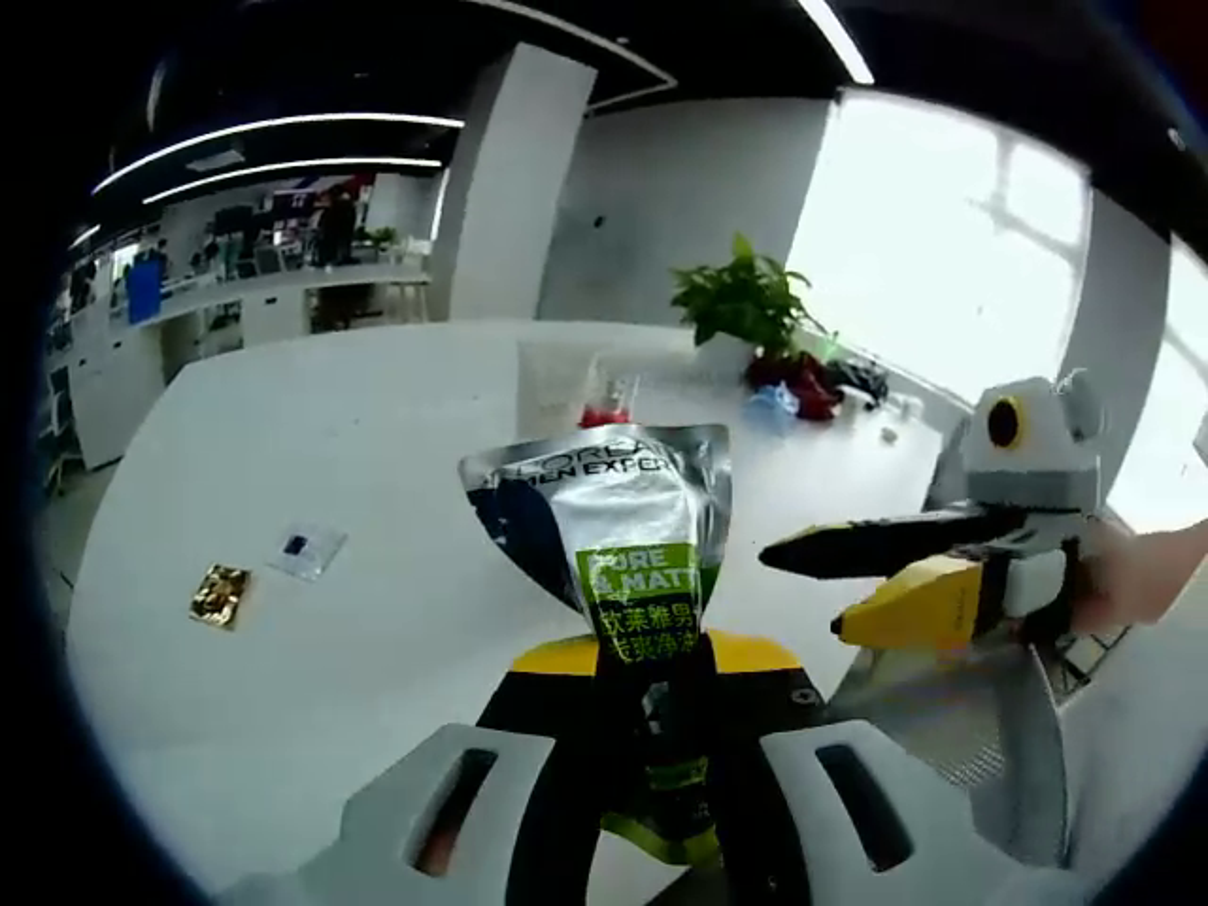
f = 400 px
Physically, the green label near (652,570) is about 3.0 centimetres in length.
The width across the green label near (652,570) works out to 1.4 centimetres.
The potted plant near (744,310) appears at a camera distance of 83.0 centimetres.
